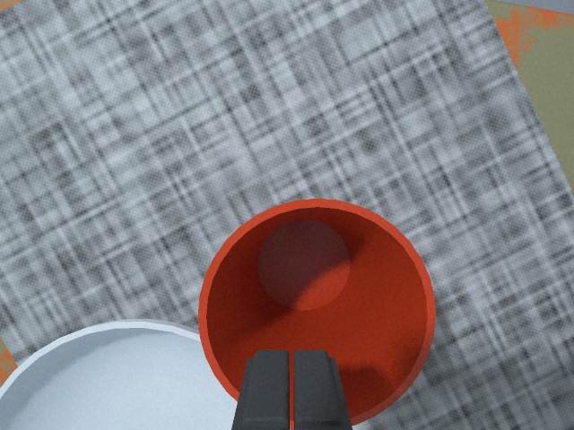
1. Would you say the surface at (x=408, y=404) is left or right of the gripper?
right
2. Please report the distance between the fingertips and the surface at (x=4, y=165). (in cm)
22.7
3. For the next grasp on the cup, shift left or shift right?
right
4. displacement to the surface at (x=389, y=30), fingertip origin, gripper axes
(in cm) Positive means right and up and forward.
[5.5, 13.4, 15.2]
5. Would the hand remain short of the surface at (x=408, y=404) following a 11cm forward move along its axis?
Yes.
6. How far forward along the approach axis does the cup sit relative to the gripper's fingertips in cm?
14.5
